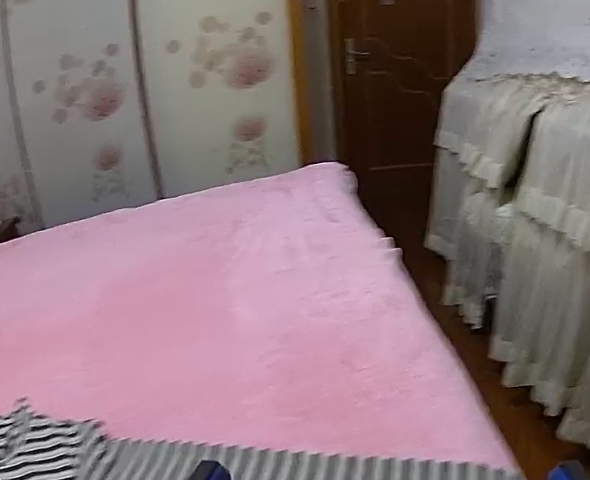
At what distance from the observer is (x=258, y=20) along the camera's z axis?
199.7cm

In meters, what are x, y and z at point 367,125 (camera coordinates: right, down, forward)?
(0.419, -0.711, 2.820)

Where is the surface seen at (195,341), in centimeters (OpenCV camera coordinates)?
(-15.7, 15.0, 70.4)

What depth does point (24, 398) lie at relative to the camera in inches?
25.29

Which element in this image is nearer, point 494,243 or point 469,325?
point 494,243

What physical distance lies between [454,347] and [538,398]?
1.335ft

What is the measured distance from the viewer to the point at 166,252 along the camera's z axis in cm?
110.2

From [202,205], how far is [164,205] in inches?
7.34

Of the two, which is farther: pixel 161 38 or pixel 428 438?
pixel 161 38

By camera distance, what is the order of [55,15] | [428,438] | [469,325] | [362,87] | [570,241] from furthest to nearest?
1. [362,87]
2. [55,15]
3. [469,325]
4. [570,241]
5. [428,438]

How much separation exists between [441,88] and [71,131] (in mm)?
2116

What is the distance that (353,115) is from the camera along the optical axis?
2.80 meters

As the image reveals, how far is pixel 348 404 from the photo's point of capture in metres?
0.51

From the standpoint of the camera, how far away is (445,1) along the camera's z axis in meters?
2.53

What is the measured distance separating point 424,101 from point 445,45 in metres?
0.40

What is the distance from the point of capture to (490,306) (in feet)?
4.58

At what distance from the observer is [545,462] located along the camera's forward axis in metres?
0.92

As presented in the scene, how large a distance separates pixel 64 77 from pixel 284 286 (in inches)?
74.81

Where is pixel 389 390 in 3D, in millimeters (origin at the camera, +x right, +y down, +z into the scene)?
(109, 175, 521)

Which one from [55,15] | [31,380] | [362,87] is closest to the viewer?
[31,380]

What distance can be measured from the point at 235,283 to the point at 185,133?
1505 millimetres

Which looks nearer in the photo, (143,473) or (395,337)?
(143,473)

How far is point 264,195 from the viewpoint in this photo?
1.38m
